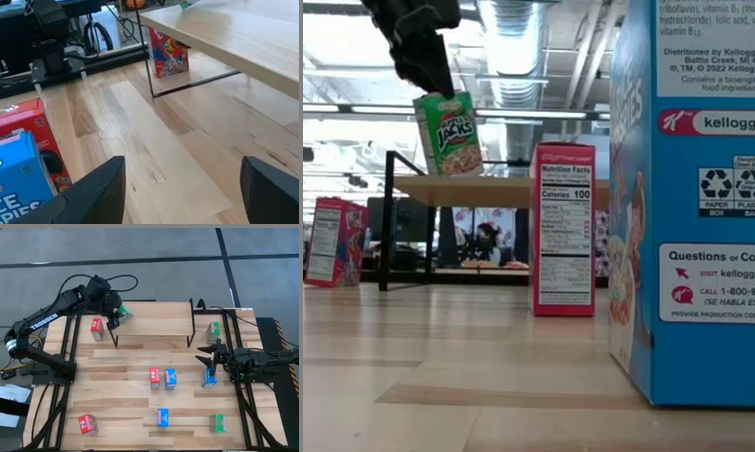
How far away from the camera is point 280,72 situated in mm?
190

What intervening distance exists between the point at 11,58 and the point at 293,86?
3.838ft

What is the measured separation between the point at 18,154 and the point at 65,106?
1.136 ft

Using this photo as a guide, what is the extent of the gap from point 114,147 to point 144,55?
436 millimetres

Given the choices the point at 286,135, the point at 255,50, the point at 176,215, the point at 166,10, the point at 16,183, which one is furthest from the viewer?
the point at 166,10

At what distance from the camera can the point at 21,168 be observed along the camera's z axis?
0.696 feet

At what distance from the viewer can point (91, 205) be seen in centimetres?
6.9

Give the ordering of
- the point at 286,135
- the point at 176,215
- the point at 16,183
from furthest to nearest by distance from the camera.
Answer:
the point at 286,135 → the point at 176,215 → the point at 16,183

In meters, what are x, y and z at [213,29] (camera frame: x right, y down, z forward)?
(0.068, -0.086, 0.313)

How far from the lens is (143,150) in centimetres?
39.1

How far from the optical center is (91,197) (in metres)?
0.072

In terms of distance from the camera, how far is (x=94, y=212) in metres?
0.071

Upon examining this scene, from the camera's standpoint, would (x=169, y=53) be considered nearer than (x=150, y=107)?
No

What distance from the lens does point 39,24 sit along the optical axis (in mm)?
677

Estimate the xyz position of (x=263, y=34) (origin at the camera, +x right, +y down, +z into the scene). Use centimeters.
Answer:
(10.5, -7.1, 27.1)

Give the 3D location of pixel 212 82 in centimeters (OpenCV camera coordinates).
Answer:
(11.8, -5.5, 55.1)

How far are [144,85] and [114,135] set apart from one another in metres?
0.178

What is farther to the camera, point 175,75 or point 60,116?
point 175,75

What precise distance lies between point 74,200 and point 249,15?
0.336 m

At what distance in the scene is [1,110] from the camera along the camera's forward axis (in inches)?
11.66

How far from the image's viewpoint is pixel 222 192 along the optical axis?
1.001 feet

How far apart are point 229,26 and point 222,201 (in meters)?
0.182

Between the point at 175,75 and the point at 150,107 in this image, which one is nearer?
the point at 150,107
